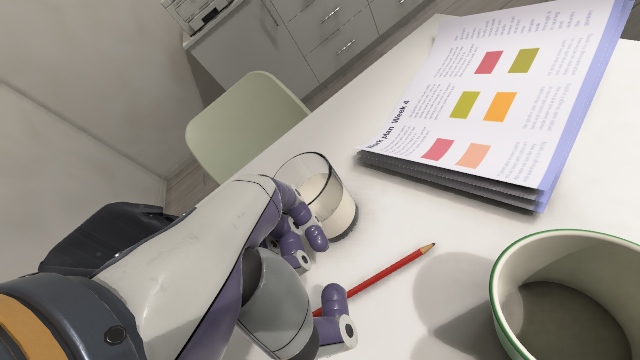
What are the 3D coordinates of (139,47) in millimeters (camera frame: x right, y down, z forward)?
(-1313, -964, 1840)

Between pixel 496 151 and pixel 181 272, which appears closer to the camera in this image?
pixel 181 272

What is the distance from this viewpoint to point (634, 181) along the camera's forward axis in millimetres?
211

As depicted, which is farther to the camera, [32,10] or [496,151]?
[32,10]

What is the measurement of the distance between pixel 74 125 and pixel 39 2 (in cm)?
80.3

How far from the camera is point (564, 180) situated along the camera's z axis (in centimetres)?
23.6

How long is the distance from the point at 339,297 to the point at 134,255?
0.112m

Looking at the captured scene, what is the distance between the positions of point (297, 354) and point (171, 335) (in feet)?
0.206

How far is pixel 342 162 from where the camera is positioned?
15.41 inches

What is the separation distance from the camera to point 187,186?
223.2 centimetres

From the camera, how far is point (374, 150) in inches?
13.39

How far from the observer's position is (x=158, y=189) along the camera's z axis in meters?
2.327

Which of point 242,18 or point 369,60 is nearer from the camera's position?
point 242,18

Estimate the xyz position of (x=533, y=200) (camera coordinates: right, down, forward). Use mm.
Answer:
(196, 19, 232)

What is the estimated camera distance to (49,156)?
5.298ft

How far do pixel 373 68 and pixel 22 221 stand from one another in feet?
5.933

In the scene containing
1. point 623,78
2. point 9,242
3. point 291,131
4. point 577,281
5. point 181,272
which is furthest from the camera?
point 9,242

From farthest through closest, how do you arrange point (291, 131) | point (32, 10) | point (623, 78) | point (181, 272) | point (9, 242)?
point (32, 10), point (9, 242), point (291, 131), point (623, 78), point (181, 272)

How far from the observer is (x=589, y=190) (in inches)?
8.76

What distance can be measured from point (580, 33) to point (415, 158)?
0.830 feet

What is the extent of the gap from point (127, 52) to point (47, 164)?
0.916m

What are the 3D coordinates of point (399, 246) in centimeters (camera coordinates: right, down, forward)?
(8.7, 7.3, 27.6)

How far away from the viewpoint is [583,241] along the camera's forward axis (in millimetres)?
139
